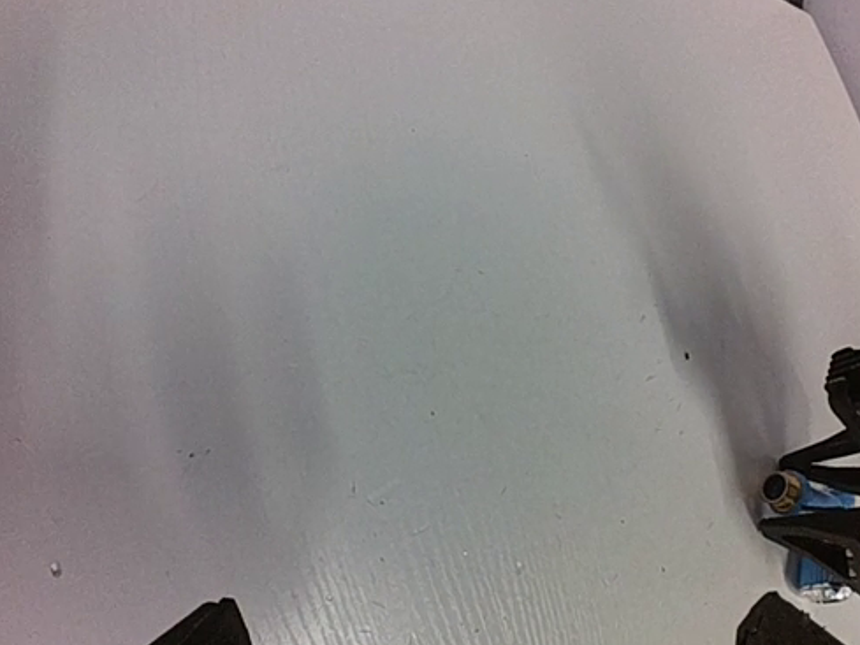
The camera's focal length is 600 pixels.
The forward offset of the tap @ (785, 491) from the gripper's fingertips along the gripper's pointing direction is 19cm.
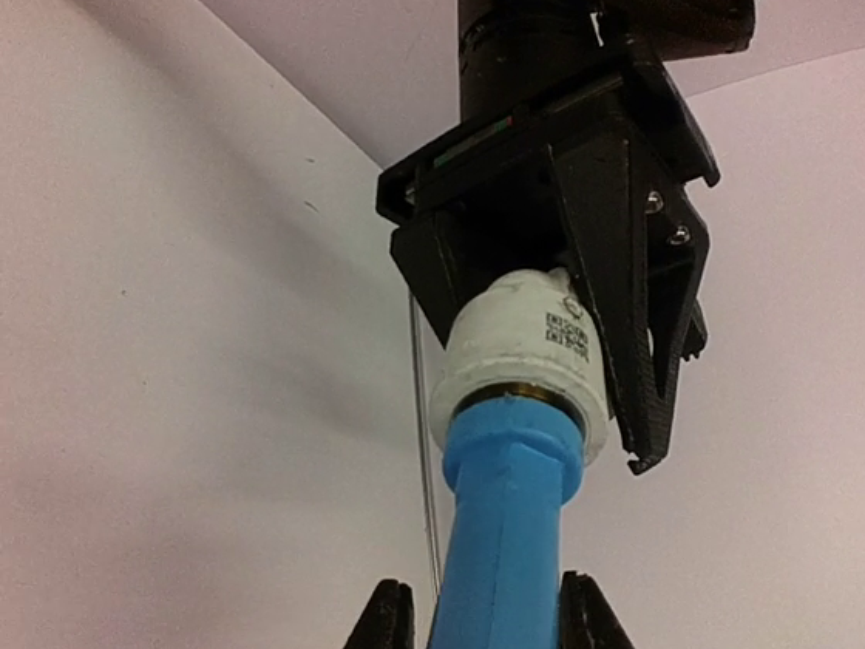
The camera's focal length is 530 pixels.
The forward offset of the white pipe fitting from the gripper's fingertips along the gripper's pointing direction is 3cm.
